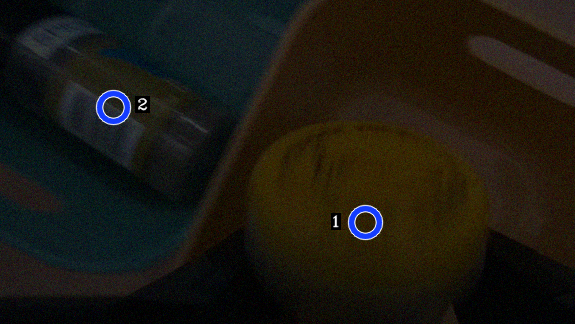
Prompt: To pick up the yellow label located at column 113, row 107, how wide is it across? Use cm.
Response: around 4.5 centimeters

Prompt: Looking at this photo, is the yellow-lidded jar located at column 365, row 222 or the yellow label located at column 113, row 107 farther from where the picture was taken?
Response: the yellow label

